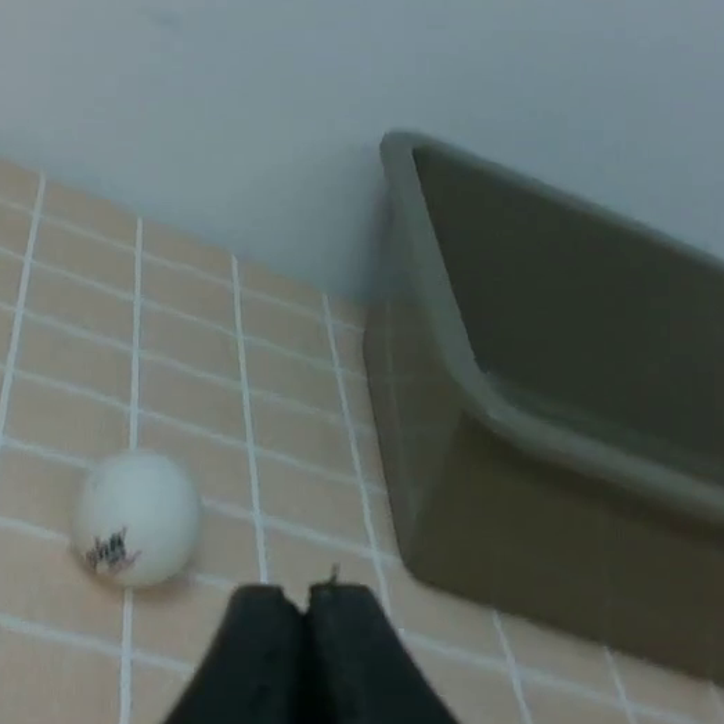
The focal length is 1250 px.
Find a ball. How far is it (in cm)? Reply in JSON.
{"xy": [137, 515], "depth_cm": 36.8}
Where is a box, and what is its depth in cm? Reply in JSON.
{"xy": [716, 503], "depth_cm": 40.1}
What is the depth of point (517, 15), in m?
0.557
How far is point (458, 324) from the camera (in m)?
0.427
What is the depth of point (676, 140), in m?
0.592
